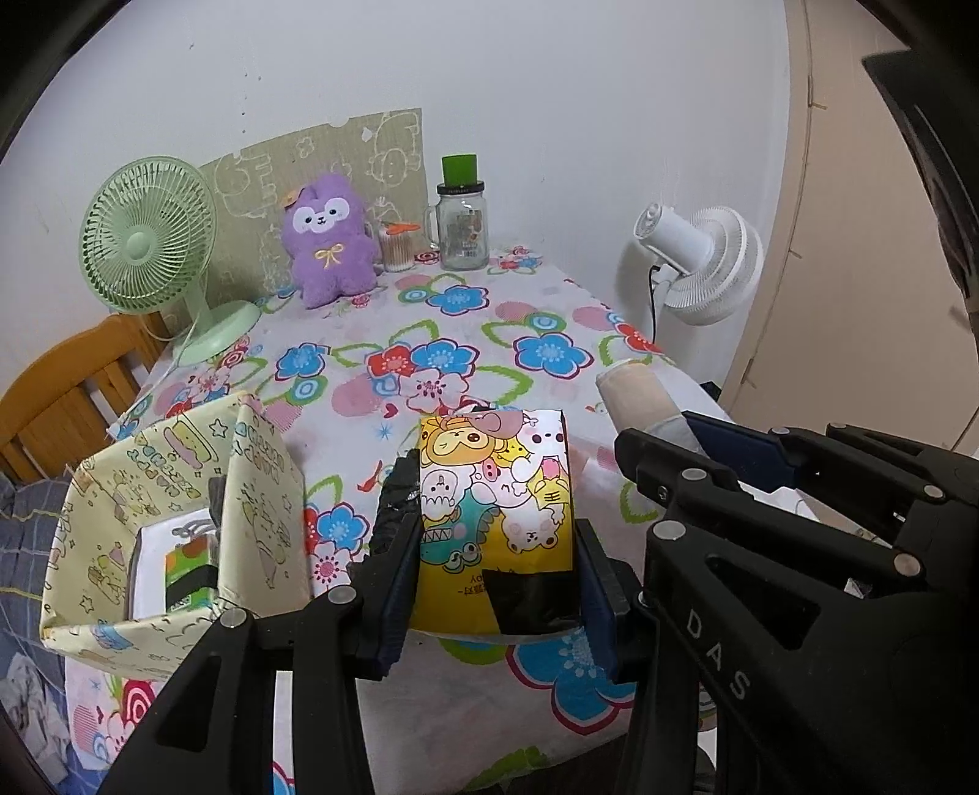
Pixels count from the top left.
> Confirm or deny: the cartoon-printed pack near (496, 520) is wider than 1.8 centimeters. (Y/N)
Y
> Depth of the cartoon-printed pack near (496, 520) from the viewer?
The cartoon-printed pack near (496, 520) lies at roughly 10.5 centimeters from the camera.
